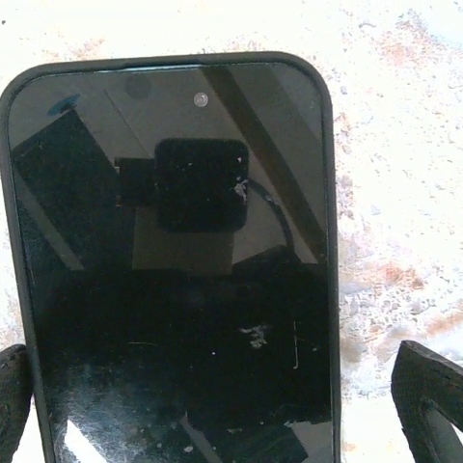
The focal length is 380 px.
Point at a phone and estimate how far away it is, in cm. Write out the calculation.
Location: (168, 182)
Endpoints: (16, 267), (336, 256)
Apparent size = √((336 - 16)² + (267 - 256)²) = 320 px
Actual size ≈ 7.5 cm
Distance = focal length × actual size / apparent size = 380 × 7.5 / 320 = 8.9 cm
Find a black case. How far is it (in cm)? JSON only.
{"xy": [254, 57], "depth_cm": 8.4}
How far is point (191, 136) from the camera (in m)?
0.084
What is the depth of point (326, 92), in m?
0.085
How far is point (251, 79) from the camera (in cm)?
8.4
